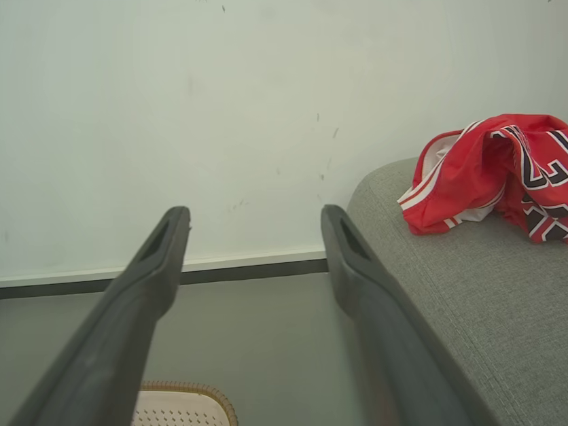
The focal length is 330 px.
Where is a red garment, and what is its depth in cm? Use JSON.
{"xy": [516, 165], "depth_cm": 27.0}
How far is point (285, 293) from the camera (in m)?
0.773
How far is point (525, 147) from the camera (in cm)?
27.4
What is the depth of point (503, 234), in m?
0.323
